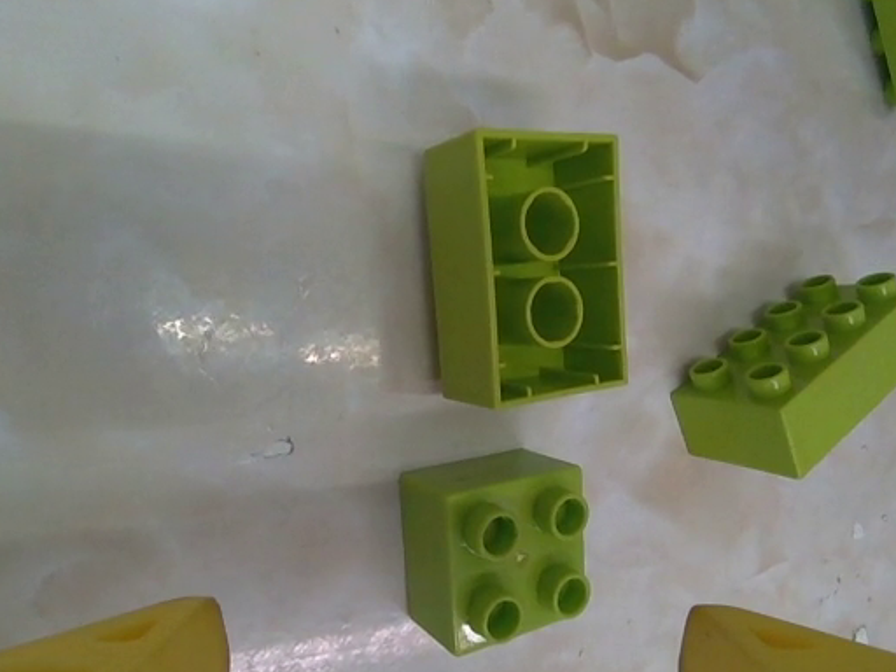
Operator: Would moving the small lime lego located at (492,546) a bit to the left, as the camera sees it, bring it sideways closer to the two-by-four?
Robot: no
Operator: If rows were numbered upward starting from the bottom edge, which of the small lime lego located at (492,546) or the two-by-four would be in a higher-numbered row?
Robot: the two-by-four
Operator: To shift a digital zoom from framing the small lime lego located at (492,546) to framing the two-by-four, which horizontal direction must the view pan in the image, left or right?
Robot: right
